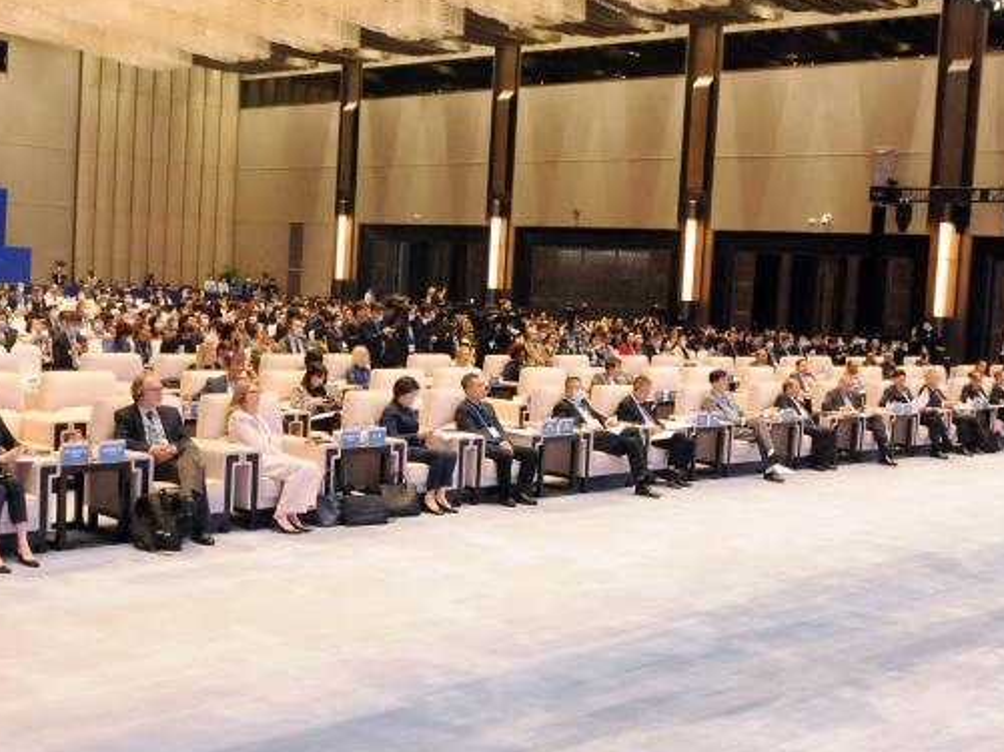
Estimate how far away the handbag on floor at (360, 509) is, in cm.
1004.7
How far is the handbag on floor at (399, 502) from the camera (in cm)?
1042.2
